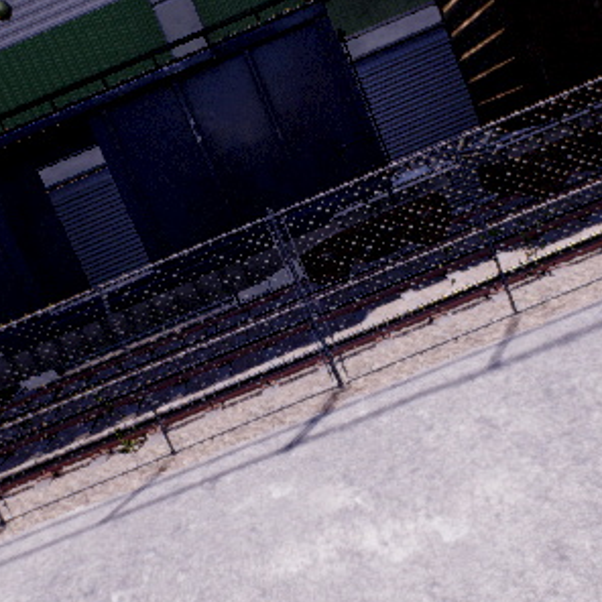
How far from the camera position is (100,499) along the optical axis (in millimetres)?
7144

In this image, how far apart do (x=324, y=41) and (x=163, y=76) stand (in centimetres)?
281

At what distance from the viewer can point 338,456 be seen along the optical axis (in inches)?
235

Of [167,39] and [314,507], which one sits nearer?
[314,507]

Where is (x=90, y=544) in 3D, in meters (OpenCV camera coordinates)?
(-2.00, 2.29, 6.20)

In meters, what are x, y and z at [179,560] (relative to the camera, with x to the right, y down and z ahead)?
(-0.99, 2.10, 5.37)

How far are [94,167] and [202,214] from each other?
236 inches

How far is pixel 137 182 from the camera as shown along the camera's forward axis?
11.3 m

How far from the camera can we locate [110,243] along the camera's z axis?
1669 centimetres

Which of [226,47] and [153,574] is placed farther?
[226,47]

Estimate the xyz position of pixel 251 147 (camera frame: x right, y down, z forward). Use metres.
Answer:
(-0.88, -2.71, 11.29)

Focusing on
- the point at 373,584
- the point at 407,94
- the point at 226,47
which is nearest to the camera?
the point at 373,584

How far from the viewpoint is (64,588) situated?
564 centimetres

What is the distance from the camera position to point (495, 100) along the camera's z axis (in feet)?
42.8

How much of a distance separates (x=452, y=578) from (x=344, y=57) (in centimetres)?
913

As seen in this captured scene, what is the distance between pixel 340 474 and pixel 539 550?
1904mm

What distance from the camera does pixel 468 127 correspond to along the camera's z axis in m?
16.8

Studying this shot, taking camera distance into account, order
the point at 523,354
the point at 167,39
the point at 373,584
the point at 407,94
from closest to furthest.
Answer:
the point at 373,584 < the point at 523,354 < the point at 167,39 < the point at 407,94

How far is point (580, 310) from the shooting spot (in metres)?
6.89

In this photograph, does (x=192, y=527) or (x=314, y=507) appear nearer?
(x=314, y=507)

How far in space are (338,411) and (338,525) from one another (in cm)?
185

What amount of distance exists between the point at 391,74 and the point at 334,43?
5.78m

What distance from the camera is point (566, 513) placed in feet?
14.4
